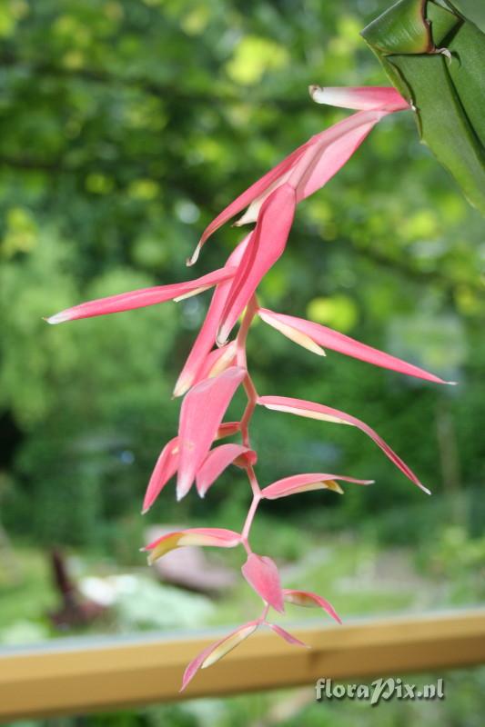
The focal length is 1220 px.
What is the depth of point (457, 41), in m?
0.522
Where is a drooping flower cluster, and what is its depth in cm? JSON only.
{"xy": [229, 359], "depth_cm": 52.0}
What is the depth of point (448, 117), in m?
0.524
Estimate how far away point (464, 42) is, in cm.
52.2
